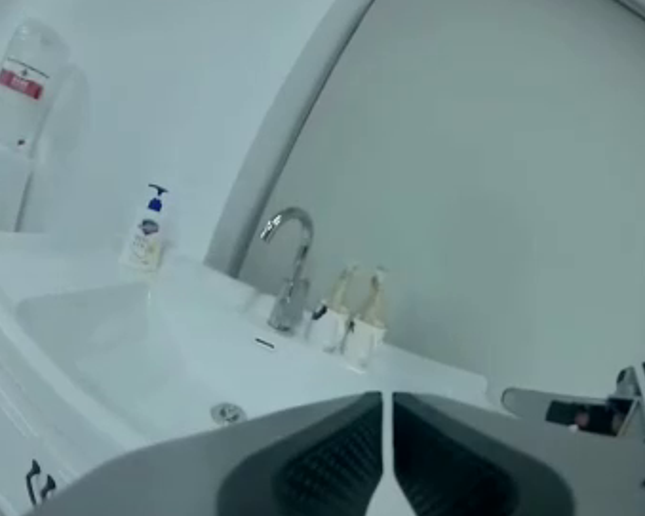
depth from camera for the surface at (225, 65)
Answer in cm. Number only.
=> 75.0
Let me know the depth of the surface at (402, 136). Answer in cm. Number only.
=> 79.2
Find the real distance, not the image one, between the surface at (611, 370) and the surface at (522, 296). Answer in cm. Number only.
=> 46.5
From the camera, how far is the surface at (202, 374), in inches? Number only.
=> 22.8
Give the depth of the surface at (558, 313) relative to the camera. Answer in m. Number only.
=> 0.673
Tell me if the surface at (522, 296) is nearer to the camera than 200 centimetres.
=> yes
